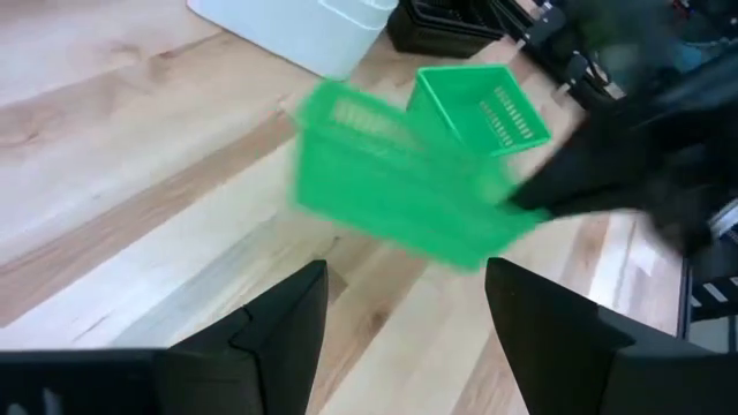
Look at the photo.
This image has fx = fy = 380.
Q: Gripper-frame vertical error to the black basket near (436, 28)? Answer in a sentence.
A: It's 11.1 cm up.
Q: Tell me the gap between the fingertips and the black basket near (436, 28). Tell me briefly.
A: approx 42.7 cm
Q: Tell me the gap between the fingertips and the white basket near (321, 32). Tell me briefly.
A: approx 31.5 cm
